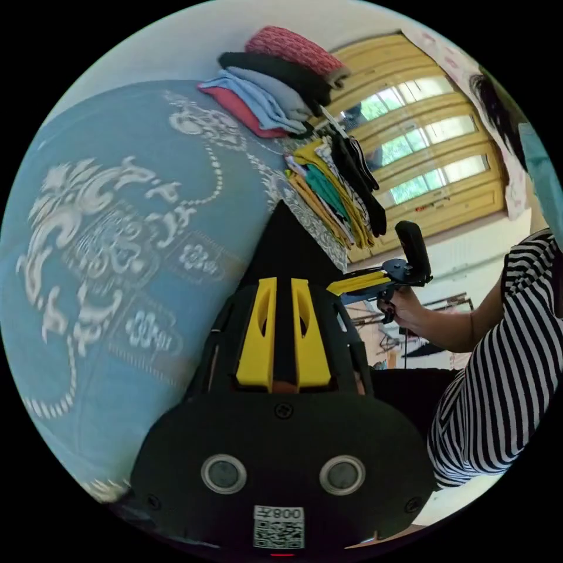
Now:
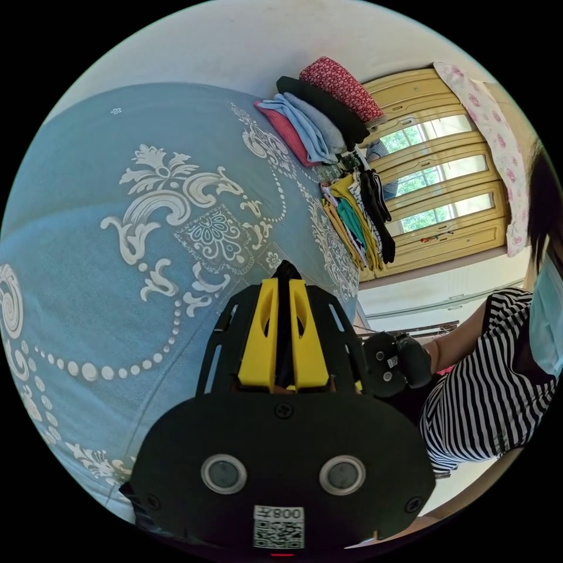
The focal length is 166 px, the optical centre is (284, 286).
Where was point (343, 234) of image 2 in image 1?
[319, 208]
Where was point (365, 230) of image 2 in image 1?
[344, 199]
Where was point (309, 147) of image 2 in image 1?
[260, 114]
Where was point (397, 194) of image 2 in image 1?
[383, 164]
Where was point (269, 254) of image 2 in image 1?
[187, 248]
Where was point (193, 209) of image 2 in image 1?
[83, 219]
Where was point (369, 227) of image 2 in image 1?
[349, 195]
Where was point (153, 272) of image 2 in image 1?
[48, 307]
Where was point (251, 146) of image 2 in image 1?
[180, 125]
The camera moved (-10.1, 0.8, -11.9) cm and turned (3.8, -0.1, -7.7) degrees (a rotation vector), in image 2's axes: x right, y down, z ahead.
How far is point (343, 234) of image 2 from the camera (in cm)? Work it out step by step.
In image 1: (319, 208)
Lens distortion: too large to triangulate
Estimated depth ≈ 68.1 cm
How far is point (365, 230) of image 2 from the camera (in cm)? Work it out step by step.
In image 1: (344, 199)
Lens distortion: too large to triangulate
Estimated depth ≈ 62.4 cm
